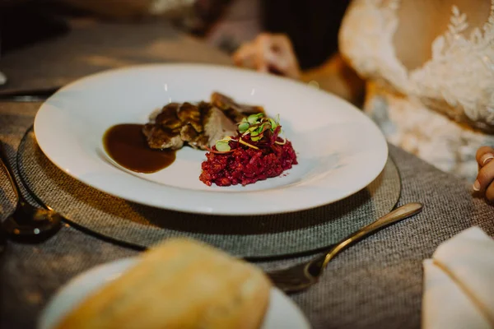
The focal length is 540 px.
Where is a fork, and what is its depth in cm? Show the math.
Location: (319, 263)
Edges: (277, 286), (421, 204)
Size in the image = sqrt((421 - 277)**2 + (286 - 204)**2) = 166 px
Physical size ~ 10.5 cm
Distance from the camera = focal length * physical size / size in the image = 540 * 10.5 / 166 = 34.2 cm
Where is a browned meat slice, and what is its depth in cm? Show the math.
Location: (233, 107)
Edges: (211, 99), (263, 111)
Size in the image = sqrt((263 - 211)**2 + (111 - 99)**2) = 53 px
Physical size ~ 5.1 cm
Distance from the camera = focal length * physical size / size in the image = 540 * 5.1 / 53 = 52.0 cm
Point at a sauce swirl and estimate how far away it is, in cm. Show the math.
Location: (135, 150)
Edges: (104, 133), (167, 166)
Size in the image = sqrt((167 - 104)**2 + (166 - 133)**2) = 71 px
Physical size ~ 6.0 cm
Distance from the camera = focal length * physical size / size in the image = 540 * 6.0 / 71 = 45.6 cm
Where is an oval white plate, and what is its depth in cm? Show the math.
Location: (178, 185)
Edges: (34, 121), (385, 155)
Size in the image = sqrt((385 - 34)**2 + (155 - 121)**2) = 353 px
Physical size ~ 29.2 cm
Distance from the camera = focal length * physical size / size in the image = 540 * 29.2 / 353 = 44.7 cm
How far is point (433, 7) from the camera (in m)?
0.577
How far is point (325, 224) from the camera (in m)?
0.380
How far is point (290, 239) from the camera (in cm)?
36.3
